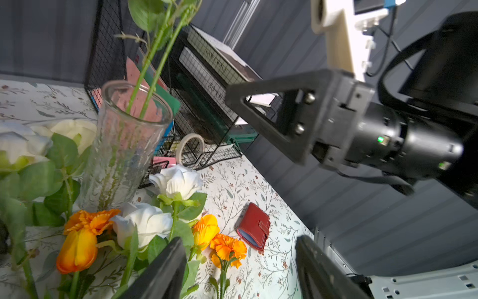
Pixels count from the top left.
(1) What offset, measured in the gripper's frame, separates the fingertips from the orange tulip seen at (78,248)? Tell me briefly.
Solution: 7.1in to the left, 3.5in down and 2.3in forward to reach the orange tulip seen at (78,248).
